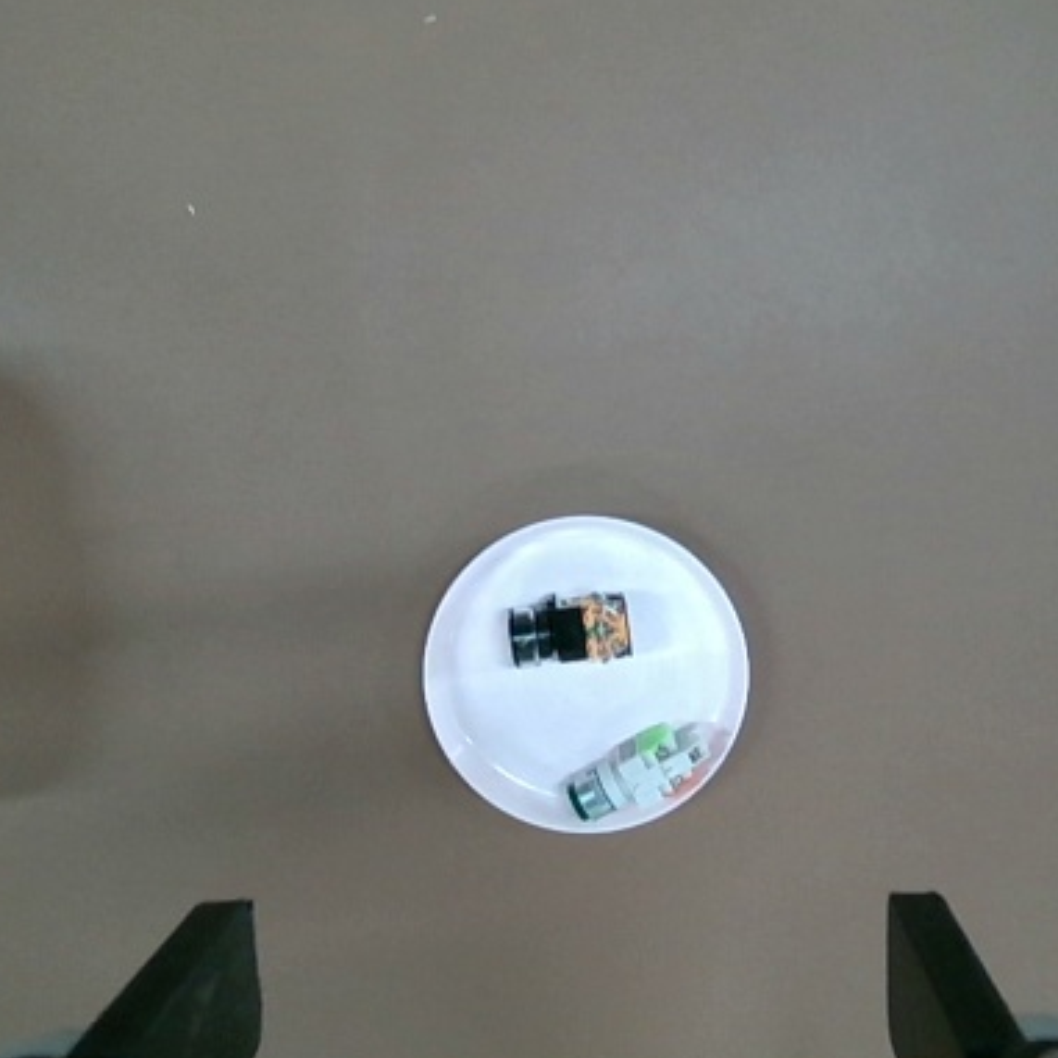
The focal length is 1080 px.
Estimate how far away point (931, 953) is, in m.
0.13
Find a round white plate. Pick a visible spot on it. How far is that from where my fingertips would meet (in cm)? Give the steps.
Where the fingertips would meet: at (570, 917), depth ≈ 16.4 cm
Round white plate: at (515, 731), depth ≈ 62.9 cm
Ahead = object depth − fingertip depth = 62.9 − 16.4 = 46.5 cm
Right of the fingertips ≈ -6.3 cm
Down from the fingertips ≈ 6.0 cm
Straight-line distance = √(ahead² + right² + down²) = √(46.5² + (-6.3)² + 6.0²) = 47.3 cm
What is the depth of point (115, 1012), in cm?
12.0
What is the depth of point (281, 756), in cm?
62.9
